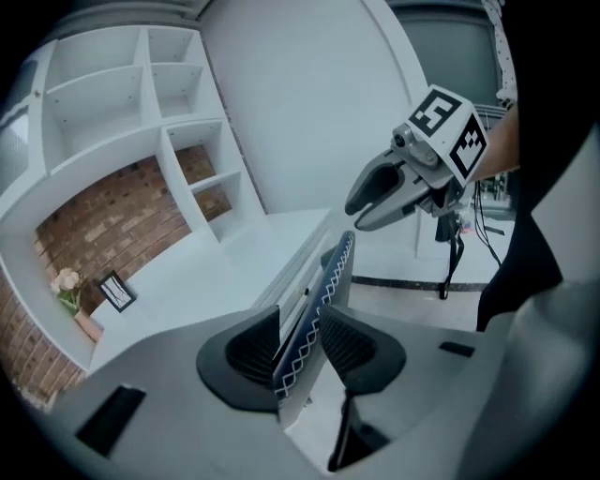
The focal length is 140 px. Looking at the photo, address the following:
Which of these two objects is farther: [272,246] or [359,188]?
[272,246]

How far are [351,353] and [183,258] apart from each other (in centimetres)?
74.5

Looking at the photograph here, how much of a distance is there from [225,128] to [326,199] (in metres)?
0.660

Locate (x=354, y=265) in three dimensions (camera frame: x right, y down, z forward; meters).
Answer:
(0.419, 0.201, 0.985)

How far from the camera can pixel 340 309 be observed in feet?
0.309

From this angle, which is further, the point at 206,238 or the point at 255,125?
the point at 255,125

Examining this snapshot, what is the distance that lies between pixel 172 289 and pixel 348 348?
20.37 inches

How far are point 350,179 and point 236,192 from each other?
23.96 inches

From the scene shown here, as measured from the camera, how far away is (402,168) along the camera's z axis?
13.9cm

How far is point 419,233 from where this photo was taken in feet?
2.079

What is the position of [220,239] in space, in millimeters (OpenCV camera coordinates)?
(-332, 5, 565)

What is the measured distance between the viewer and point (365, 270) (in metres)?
0.957

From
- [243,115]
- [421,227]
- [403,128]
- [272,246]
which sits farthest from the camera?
[243,115]

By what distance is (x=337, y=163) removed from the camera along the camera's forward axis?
2.268ft

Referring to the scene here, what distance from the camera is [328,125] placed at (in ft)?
1.939

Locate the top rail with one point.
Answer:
(323, 290)

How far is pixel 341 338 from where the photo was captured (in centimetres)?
8.0

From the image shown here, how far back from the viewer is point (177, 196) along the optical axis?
479 mm
